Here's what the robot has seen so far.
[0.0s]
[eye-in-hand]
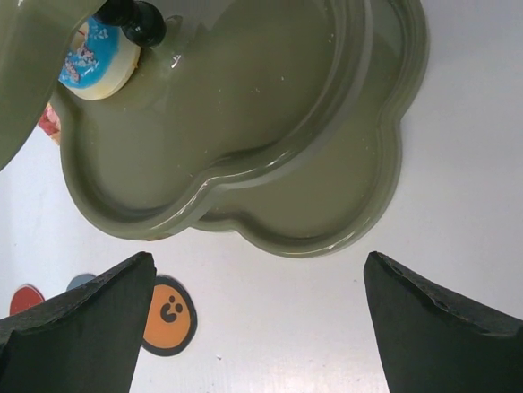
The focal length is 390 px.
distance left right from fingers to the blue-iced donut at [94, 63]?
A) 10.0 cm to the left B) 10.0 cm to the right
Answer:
A
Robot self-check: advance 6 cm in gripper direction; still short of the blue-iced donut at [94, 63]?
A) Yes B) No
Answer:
A
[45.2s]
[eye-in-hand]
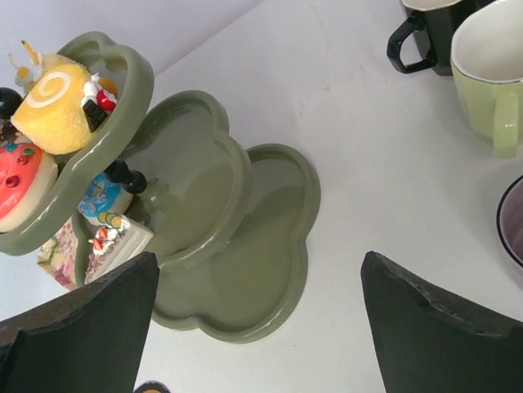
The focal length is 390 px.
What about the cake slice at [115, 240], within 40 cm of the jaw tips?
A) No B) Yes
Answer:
B
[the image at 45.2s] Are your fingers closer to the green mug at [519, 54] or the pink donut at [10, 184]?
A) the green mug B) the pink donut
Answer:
B
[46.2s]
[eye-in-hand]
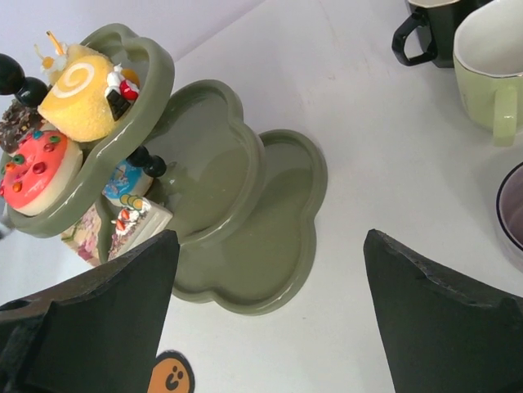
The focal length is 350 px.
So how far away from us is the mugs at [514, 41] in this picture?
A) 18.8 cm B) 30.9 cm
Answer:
B
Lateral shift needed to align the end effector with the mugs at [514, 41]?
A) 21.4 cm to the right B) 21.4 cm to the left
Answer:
A
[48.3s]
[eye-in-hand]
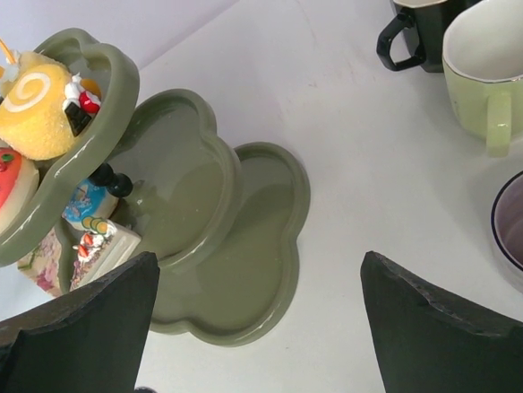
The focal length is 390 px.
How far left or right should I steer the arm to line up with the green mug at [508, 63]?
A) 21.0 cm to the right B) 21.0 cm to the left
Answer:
A
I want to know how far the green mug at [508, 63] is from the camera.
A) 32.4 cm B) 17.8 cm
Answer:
A
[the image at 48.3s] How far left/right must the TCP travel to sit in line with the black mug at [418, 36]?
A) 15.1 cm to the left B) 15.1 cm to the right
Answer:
B
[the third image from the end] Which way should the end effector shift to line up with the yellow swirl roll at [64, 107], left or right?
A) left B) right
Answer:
A
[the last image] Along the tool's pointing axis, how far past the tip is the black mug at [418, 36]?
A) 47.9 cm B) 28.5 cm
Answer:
B
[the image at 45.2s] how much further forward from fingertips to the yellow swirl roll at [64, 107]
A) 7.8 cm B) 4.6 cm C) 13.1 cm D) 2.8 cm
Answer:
C
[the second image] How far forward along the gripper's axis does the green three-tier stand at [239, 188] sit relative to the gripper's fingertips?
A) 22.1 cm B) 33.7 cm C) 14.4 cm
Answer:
C
